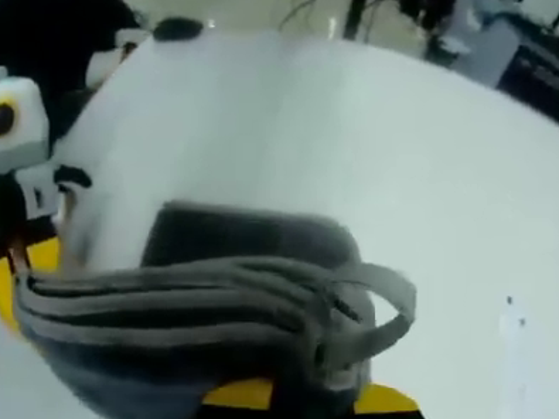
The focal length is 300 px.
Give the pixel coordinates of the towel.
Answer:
(187, 314)

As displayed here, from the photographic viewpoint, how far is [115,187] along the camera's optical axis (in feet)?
0.97

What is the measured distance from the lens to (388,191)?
31.6 centimetres

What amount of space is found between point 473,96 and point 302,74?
33.8 cm

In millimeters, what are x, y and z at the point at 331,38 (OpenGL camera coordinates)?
(92, 330, -503)

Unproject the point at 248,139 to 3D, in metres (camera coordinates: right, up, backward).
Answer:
(-0.036, 0.081, -0.341)

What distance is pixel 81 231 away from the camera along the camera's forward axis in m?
0.27

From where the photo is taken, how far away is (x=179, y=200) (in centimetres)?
29.2

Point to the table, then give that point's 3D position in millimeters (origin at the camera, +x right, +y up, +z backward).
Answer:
(398, 173), at (138, 45, -331)

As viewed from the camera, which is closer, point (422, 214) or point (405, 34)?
point (422, 214)

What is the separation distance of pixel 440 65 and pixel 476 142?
199.6cm

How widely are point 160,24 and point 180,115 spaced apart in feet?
0.91

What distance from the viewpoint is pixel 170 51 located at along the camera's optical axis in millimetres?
451

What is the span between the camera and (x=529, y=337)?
0.753 ft

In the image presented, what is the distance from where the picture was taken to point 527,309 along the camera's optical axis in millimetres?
248

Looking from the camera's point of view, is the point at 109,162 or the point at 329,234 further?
the point at 109,162

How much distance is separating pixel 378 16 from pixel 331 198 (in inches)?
114.82

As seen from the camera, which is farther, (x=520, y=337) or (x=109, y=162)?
(x=109, y=162)

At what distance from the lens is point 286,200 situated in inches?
11.80
